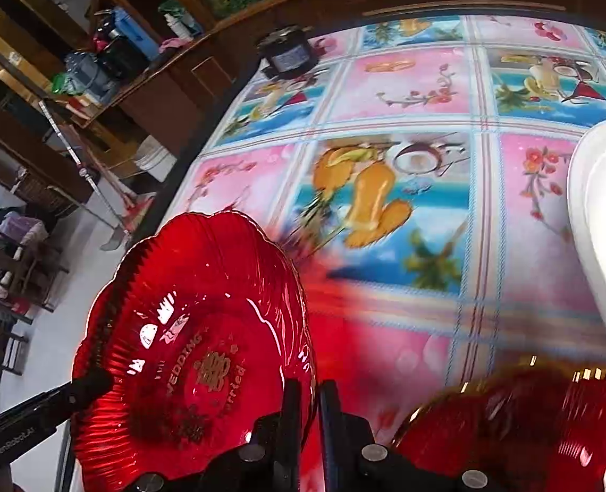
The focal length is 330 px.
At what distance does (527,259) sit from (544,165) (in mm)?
74

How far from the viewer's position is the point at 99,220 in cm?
246.5

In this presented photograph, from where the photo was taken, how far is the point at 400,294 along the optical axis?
16.7cm

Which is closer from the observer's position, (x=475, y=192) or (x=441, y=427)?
(x=441, y=427)

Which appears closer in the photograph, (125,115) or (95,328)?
(95,328)

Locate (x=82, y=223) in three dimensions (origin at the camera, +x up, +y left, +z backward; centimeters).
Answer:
(32.4, 221.0, -275.3)

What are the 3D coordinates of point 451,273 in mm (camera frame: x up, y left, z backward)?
(-12, -78, -160)

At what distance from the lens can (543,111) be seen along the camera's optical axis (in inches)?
7.32

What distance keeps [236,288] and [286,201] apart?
0.078 metres

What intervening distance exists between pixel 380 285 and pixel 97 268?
2.422 m

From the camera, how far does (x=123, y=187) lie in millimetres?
2117

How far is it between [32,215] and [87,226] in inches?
48.89

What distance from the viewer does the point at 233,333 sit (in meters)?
0.207

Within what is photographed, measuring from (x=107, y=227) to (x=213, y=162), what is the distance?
2.443 m

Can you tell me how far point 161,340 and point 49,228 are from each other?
4.093 m

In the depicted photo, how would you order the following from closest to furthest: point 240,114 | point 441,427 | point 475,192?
point 441,427, point 475,192, point 240,114

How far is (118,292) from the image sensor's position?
219mm

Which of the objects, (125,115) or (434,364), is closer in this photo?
(434,364)

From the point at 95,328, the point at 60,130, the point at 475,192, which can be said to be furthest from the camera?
the point at 60,130

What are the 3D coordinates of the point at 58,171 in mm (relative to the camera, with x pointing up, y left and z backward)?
(913, 2527, -2668)

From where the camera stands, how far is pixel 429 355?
0.143 m

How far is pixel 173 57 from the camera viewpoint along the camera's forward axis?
3.565 feet

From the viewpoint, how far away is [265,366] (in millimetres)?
182
